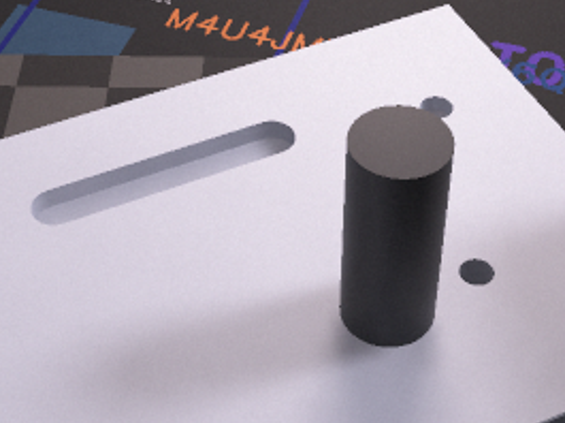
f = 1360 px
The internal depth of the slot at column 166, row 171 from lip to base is 0.3 in.
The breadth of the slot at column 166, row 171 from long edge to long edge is 0.6 in.
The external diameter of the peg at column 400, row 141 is 1.0 in.
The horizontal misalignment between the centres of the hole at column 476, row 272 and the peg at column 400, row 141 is 1.1 in.
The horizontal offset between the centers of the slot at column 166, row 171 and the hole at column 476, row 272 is 3.8 in.
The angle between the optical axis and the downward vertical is 44 degrees.
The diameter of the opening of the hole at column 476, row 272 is 0.4 in.
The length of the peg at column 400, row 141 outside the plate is 2.4 in.
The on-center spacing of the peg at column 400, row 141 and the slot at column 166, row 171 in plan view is 3.2 in.
